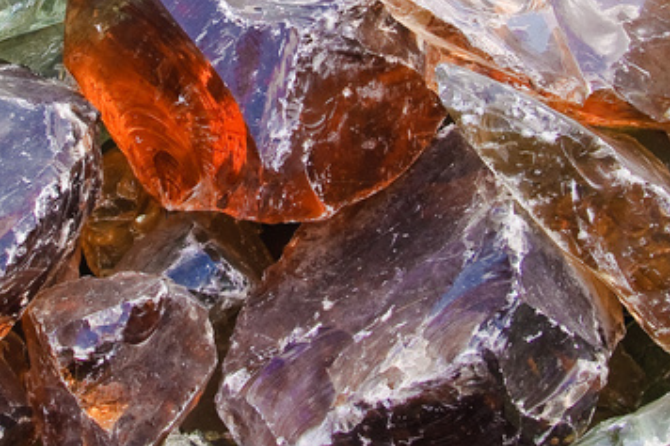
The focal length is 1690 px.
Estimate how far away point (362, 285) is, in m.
0.73
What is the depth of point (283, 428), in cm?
70.1
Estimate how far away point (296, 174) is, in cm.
72.6
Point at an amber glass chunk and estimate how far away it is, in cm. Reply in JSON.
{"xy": [256, 51], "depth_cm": 73.1}
